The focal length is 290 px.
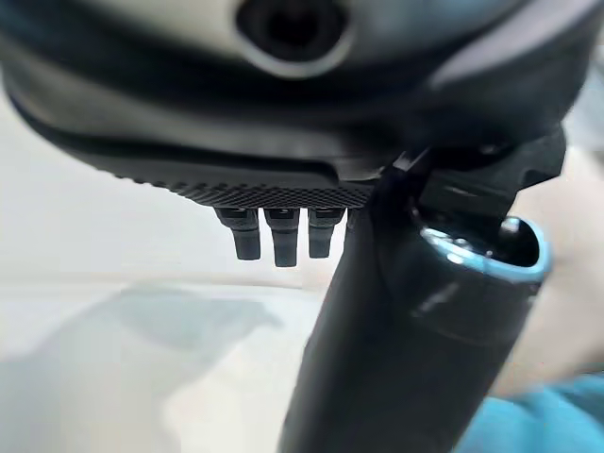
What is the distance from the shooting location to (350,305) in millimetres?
84

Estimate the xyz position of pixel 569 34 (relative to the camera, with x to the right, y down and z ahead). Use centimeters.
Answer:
(4.2, -3.4, 4.6)

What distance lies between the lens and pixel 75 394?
0.546 feet

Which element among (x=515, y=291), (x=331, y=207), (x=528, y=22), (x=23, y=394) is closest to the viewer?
(x=528, y=22)

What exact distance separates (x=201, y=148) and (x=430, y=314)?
0.225 ft

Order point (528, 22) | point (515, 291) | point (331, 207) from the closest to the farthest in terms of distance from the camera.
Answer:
point (528, 22), point (515, 291), point (331, 207)

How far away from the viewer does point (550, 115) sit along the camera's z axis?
0.06 metres

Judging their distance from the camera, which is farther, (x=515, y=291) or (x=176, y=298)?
(x=176, y=298)

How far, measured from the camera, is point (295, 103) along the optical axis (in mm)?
54

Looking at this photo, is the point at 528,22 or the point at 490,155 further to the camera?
the point at 490,155

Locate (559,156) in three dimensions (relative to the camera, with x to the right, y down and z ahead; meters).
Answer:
(0.062, -0.021, 0.073)

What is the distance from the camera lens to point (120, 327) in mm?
185

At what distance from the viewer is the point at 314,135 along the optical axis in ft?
0.20

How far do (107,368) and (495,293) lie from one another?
0.21m

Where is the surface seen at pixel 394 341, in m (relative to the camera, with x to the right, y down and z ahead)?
(0.022, 0.029, 0.079)

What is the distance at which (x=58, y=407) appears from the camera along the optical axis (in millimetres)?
162

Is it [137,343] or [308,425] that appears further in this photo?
[137,343]

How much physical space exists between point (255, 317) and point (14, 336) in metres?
0.15

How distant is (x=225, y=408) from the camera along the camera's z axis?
202 mm

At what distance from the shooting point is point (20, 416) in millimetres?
157

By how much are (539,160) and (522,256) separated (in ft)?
0.08

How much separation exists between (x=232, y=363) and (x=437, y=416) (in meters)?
0.17

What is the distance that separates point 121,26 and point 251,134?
1.01 inches
